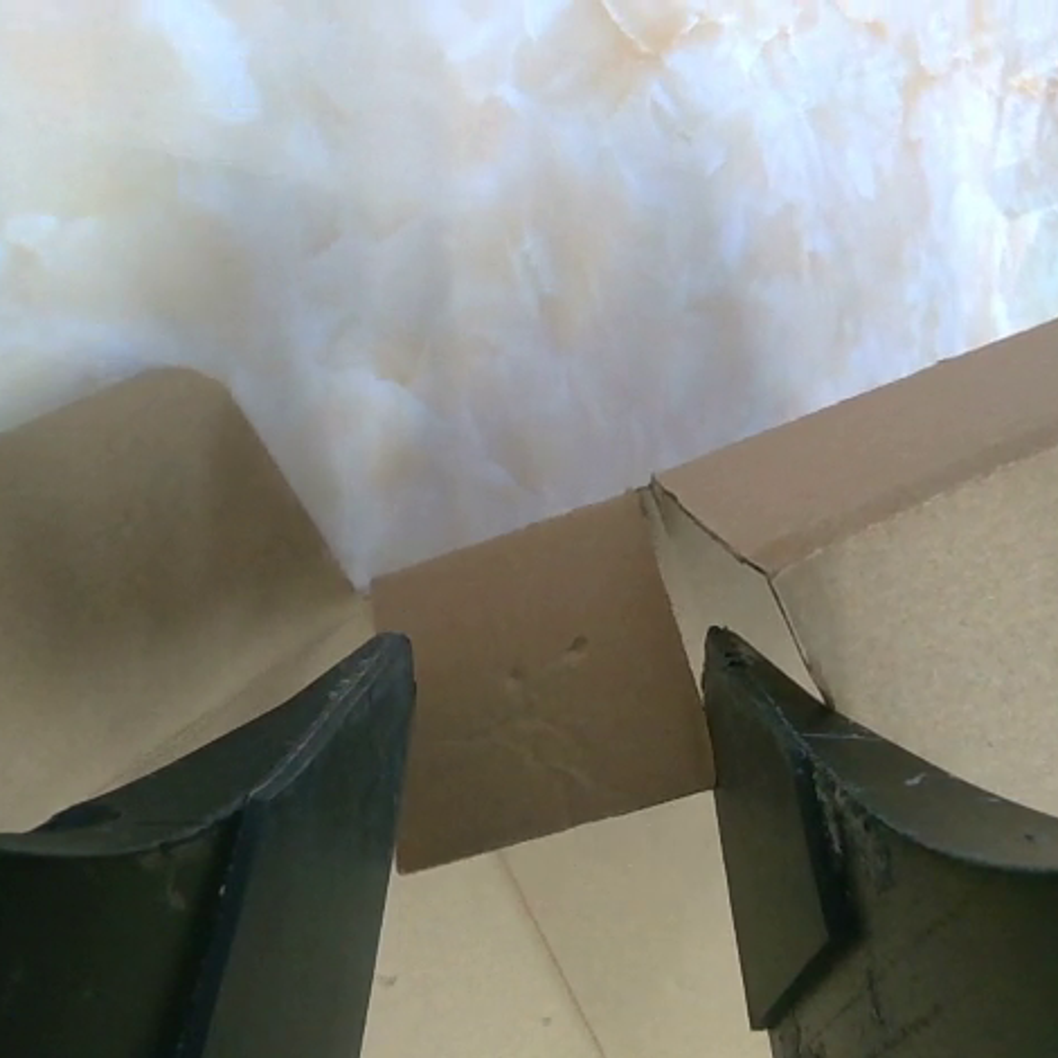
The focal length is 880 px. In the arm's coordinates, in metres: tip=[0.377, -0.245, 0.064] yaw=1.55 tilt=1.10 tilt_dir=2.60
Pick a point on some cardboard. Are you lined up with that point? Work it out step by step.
Cardboard: at (996, 552)
Spot straight below the gripper: (555, 654)
Error right in the picture ≈ 0.028 m
Error up in the picture ≈ 0.017 m
Picture right, in the arm's axes = (cos(yaw), sin(yaw)) = (cos(1.55), sin(1.55)) = (0.021, 1.000)
Picture up, in the arm's axes = (-sin(yaw), cos(yaw)) = (-1.000, 0.021)
Move = error right * picture right + error up * picture up = 0.028 * (0.021, 1.000) + 0.017 * (-1.000, 0.021) = (-0.016, 0.028) m
Target = tip + move = (0.377, -0.245) + (-0.016, 0.028) = (0.361, -0.217) m
Length of the move = sqrt((-0.016)^2 + 0.028^2) = 0.032 m
Lined up (within 0.02 m)? 0.032 >= 0.02, so no
